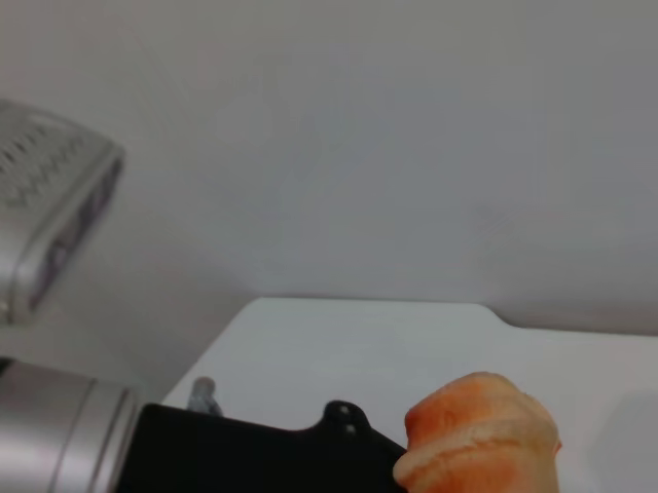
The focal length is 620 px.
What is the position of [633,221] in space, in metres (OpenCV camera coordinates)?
(0.185, -0.017, 0.391)

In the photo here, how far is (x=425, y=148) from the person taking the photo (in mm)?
419

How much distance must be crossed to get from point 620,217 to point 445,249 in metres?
0.136

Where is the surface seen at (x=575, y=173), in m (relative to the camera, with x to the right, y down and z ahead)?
(0.145, -0.046, 0.381)

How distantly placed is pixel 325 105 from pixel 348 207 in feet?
0.344

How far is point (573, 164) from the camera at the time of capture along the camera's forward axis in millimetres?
377

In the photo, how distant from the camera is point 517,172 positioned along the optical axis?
0.400 meters

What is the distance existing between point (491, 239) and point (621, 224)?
92 mm

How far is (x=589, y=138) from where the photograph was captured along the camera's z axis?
358mm

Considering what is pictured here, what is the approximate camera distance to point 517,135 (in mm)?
378

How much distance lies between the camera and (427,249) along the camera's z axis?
50.3 centimetres

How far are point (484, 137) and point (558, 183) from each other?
55 mm

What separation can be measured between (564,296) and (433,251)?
0.104 metres

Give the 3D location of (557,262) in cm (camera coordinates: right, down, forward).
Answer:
(15.9, 1.0, 44.9)

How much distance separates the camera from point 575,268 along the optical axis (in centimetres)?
44.5

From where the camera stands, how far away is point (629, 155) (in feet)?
1.164

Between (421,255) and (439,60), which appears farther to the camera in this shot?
(421,255)

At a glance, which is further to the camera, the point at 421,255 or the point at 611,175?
the point at 421,255

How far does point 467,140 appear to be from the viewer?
39.8 cm

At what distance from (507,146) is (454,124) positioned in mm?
35

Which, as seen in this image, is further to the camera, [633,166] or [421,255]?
[421,255]
